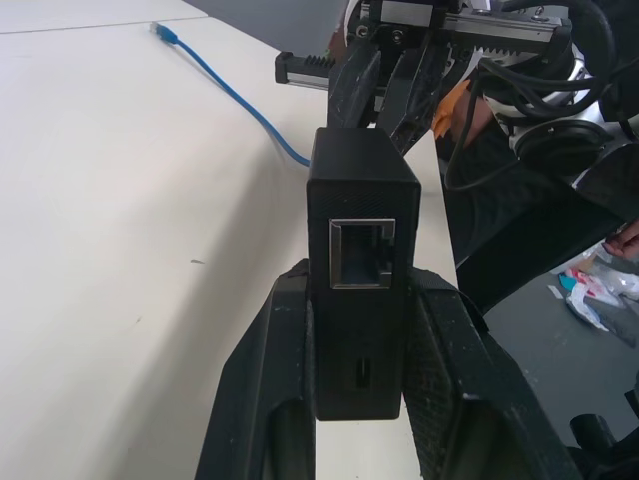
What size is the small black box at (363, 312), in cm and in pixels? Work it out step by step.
Actual size ≈ 7.3 cm
Opposite edges: (363, 129), (363, 418)
Size in the image = 418 − 129 = 289 px
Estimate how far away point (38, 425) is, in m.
0.14
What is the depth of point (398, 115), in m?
0.13
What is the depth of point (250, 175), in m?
0.32
